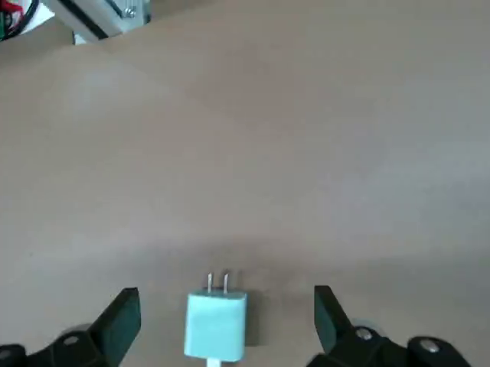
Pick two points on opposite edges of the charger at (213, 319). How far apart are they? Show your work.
Physical size ≈ 4.3 cm
Edge pixels: (186, 318), (245, 321)
Size in pixels = sqrt((245 - 186)^2 + (321 - 318)^2) = 59 px
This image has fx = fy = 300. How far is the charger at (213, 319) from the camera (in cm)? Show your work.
Depth = focal length * physical size / size in pixels = 300 * 4.3 / 59 = 21.9 cm
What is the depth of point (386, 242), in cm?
22.2
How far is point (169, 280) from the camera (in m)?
0.246
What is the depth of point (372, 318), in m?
0.216
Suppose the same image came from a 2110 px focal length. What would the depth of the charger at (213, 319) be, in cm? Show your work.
Depth = focal length * physical size / size in pixels = 2110 * 4.3 / 59 = 153.8 cm
